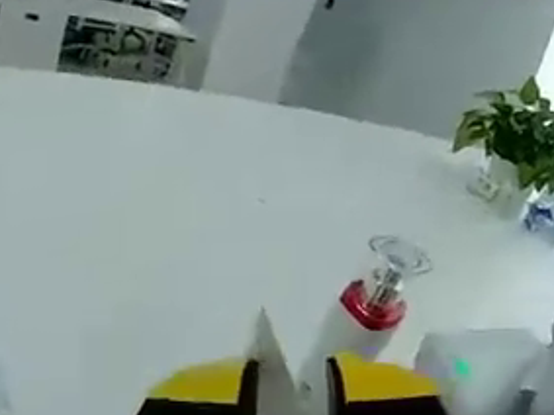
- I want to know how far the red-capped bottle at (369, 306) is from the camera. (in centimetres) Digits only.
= 25
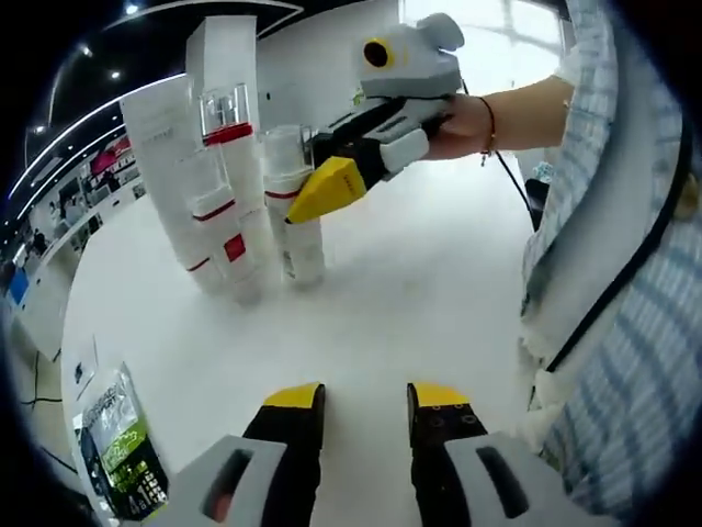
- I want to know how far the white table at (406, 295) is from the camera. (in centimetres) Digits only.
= 18
